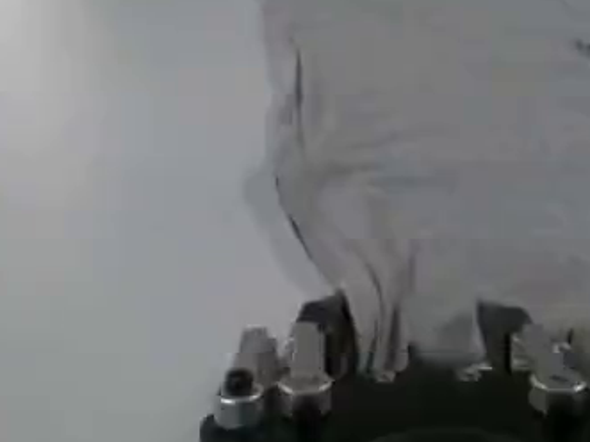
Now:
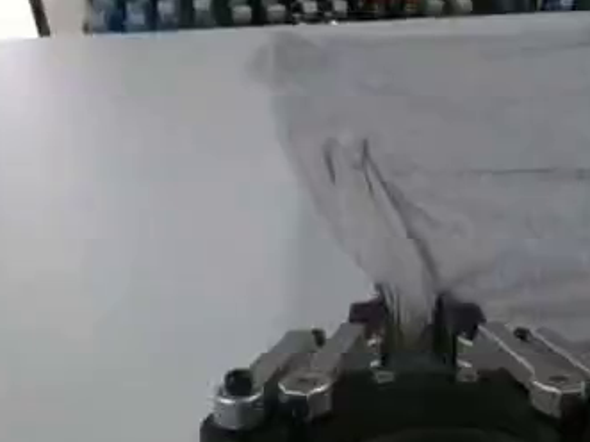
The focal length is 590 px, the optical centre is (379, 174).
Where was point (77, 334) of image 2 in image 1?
[9, 164]
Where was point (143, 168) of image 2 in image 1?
[89, 54]
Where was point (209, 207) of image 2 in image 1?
[139, 90]
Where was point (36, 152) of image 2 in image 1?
out of view
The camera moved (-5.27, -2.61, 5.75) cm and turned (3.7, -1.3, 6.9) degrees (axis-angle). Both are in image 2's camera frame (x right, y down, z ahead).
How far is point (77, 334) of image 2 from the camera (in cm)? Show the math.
Same point in image 1: (9, 164)
Lens distortion: small
With the camera's turn undone = (9, 164) rotated by (-3.7, 1.3, -6.9) degrees = (30, 245)
Disparity in y = 245 - 334 = -89 px
Pixels from centre = 245 - 174 = 71 px
Depth = (focal length · move down - pixels from centre · move ahead) / disparity = (590 · (-2.61) - 71 · 5.75) / (-89) = (-1539.9 - 408.25) / (-89) = -1948.15 / (-89) = 21.9 cm
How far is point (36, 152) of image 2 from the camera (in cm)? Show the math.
Same point in image 1: out of view, so can't triangulate
Depth ≈ 33.1 cm
